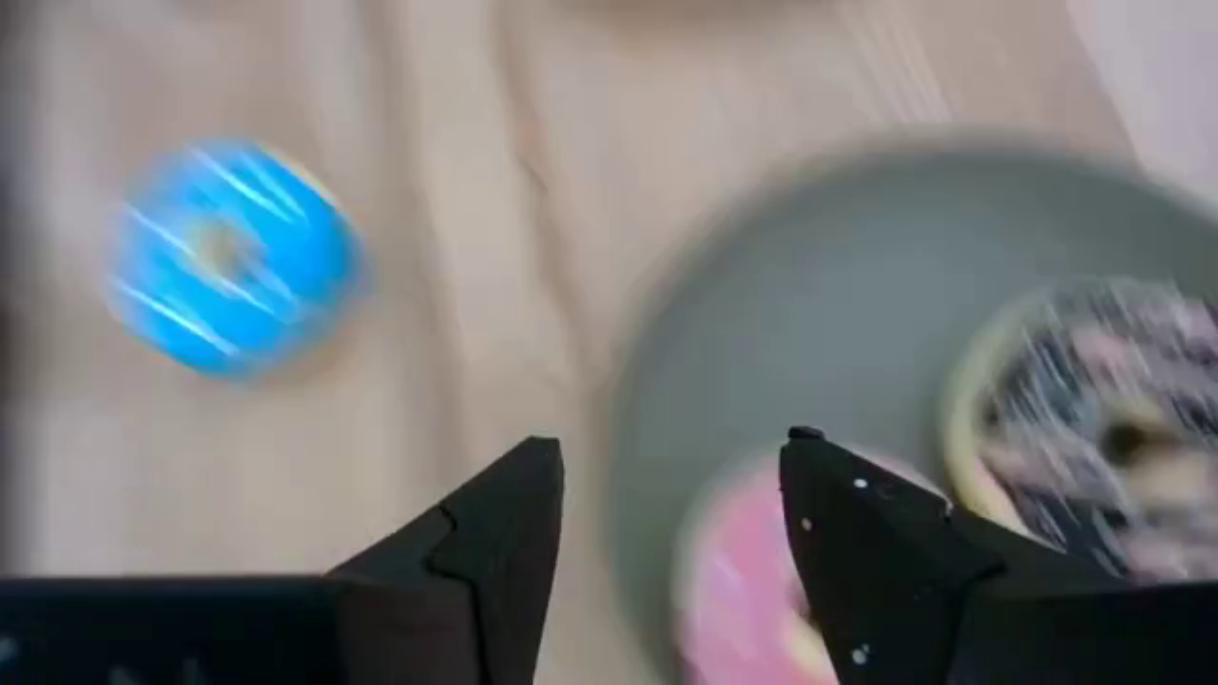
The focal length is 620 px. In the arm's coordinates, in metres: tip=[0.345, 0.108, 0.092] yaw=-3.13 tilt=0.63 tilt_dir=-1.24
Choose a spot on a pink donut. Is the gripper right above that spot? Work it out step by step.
Pink donut: at (741, 590)
Spot straight below the gripper: (709, 468)
Error right in the picture ~ 0.009 m
Error up in the picture ~ -0.033 m
Picture right, in the arm's axes = (cos(yaw), sin(yaw)) = (cos(-3.13), sin(-3.13)) = (-1.000, -0.012)
Picture up, in the arm's axes = (-sin(yaw), cos(yaw)) = (0.012, -1.000)
Move = error right * picture right + error up * picture up = 0.009 * (-1.000, -0.012) + (-0.033) * (0.012, -1.000) = (-0.009, 0.033) m
New position = tip + move = (0.345, 0.108) + (-0.009, 0.033) = (0.336, 0.141) m
Length of the move = sqrt((-0.009)**2 + 0.033**2) = 0.034 m
Lined up (within 0.02 m)? 0.034 >= 0.02, so no
